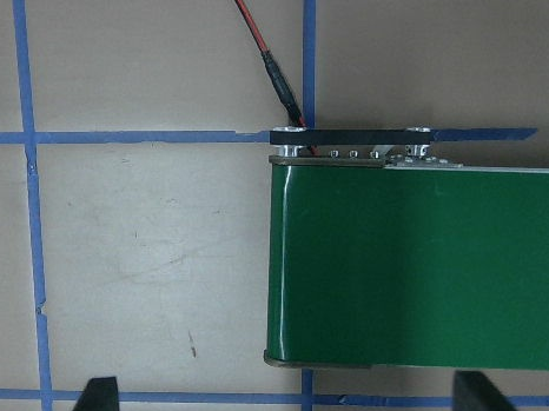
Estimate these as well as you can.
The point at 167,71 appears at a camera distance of 17.4 inches.
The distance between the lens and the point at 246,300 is 19.0 inches.
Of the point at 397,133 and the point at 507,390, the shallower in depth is the point at 397,133.
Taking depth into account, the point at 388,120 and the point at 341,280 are 5.6 inches apart.
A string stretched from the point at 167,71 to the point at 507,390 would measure 15.9 inches.
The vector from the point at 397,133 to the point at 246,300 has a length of 7.6 inches.
